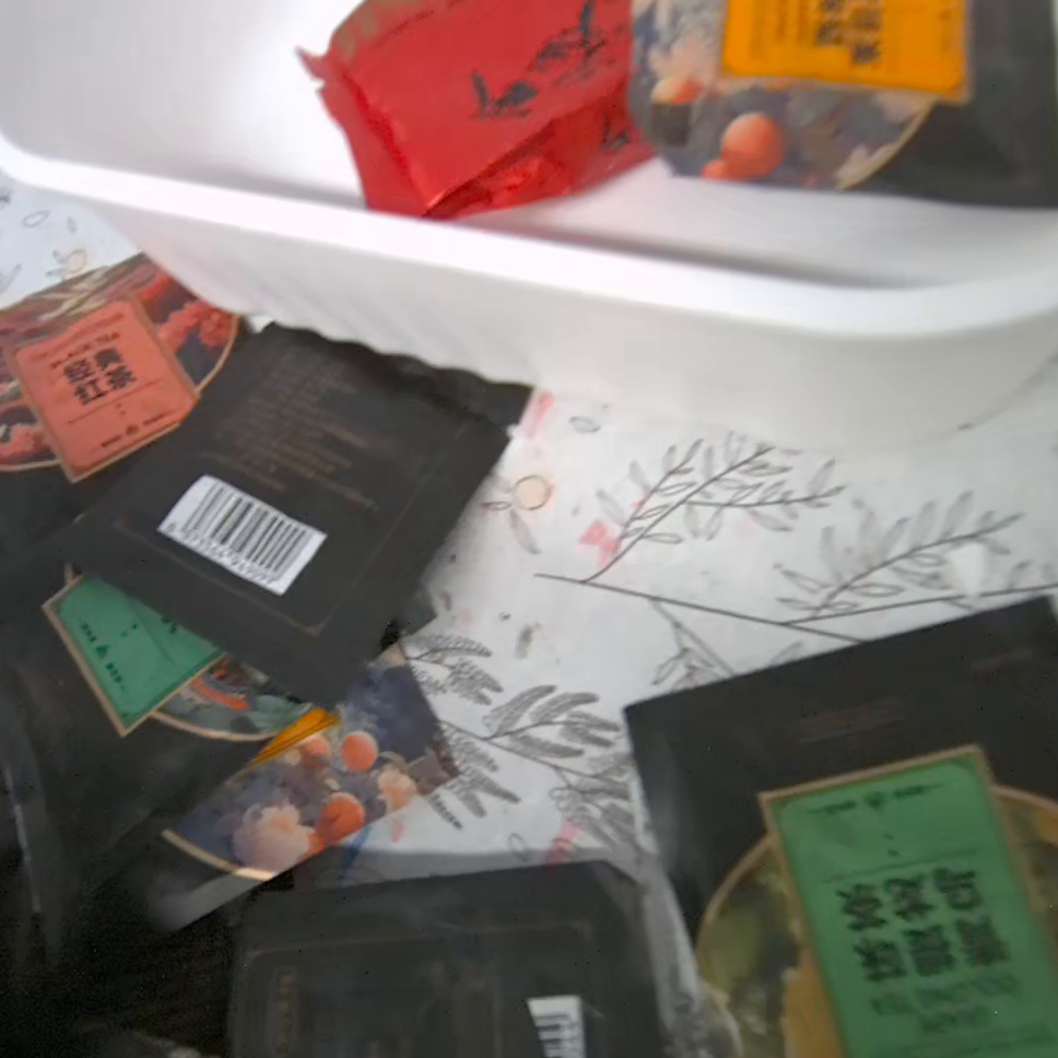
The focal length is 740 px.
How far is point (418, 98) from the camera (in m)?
0.164
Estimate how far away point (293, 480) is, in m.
0.167
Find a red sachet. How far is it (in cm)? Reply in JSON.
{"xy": [474, 71], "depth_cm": 16.4}
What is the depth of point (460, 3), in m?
0.169
